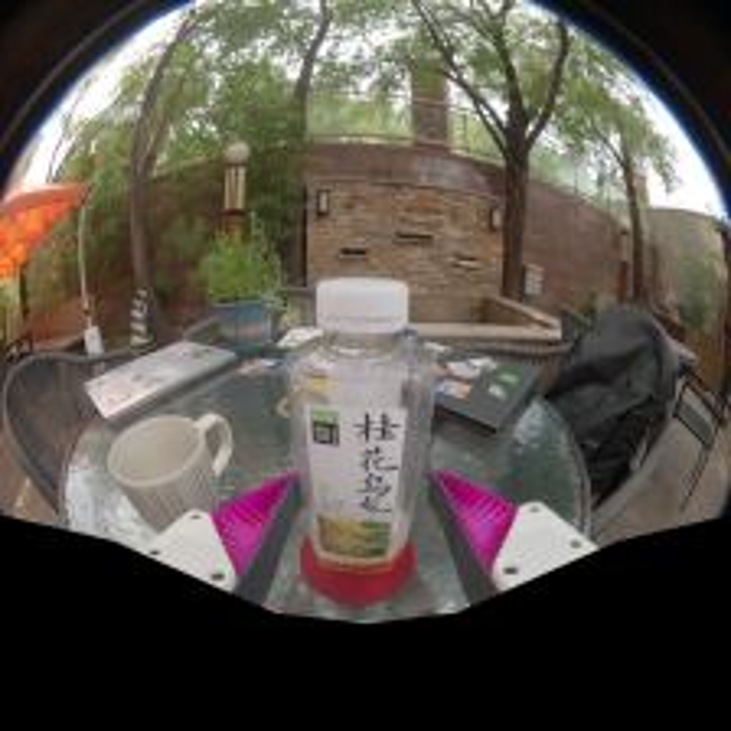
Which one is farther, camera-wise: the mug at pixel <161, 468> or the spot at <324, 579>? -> mug at pixel <161, 468>
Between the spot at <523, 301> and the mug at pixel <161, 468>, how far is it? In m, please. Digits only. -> 4.21
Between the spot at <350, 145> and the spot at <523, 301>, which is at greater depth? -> spot at <523, 301>
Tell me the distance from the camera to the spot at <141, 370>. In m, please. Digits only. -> 0.43
